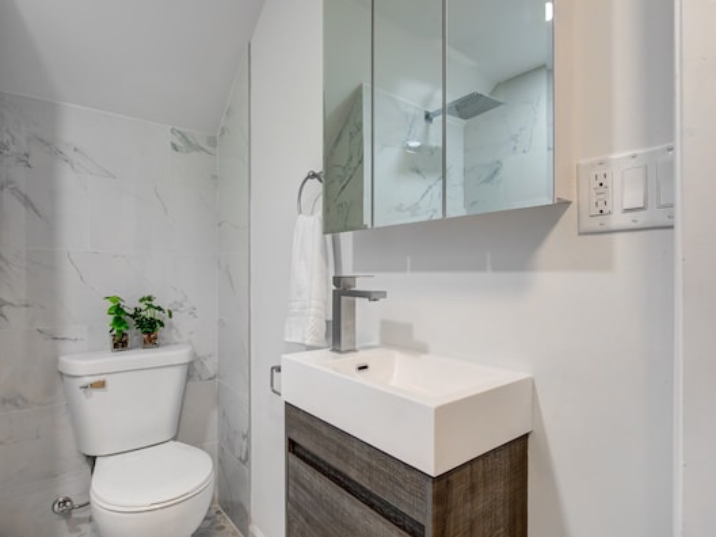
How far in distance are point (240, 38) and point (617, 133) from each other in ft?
5.74

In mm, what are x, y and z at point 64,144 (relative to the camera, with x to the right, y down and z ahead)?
(-1289, -547, 1873)

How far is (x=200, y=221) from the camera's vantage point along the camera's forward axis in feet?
7.25

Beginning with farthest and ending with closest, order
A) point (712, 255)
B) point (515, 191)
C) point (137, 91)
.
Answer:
point (137, 91)
point (515, 191)
point (712, 255)

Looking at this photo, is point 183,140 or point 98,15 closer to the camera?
point 98,15

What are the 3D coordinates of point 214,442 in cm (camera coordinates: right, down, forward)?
(-74, 91, 223)

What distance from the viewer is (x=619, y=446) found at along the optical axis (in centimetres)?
73

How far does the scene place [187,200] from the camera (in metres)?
2.17

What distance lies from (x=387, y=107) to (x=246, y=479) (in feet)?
5.59

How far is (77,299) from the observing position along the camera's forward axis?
74.7 inches

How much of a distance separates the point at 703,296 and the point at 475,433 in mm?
413

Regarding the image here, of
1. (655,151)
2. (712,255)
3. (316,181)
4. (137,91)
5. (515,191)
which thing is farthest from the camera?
(137,91)

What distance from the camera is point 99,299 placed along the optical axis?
6.39ft

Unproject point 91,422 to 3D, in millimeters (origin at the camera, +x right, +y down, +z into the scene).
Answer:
(-1085, 627, 1755)

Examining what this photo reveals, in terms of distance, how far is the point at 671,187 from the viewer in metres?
0.66

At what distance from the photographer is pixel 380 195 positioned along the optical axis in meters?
1.19

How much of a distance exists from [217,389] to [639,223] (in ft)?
6.83

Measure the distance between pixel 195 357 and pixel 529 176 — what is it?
189 centimetres

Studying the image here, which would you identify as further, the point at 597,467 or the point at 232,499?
the point at 232,499

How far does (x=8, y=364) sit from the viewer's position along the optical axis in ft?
5.73

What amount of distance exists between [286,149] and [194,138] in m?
0.82

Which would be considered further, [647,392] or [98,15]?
[98,15]

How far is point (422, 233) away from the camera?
1.10m
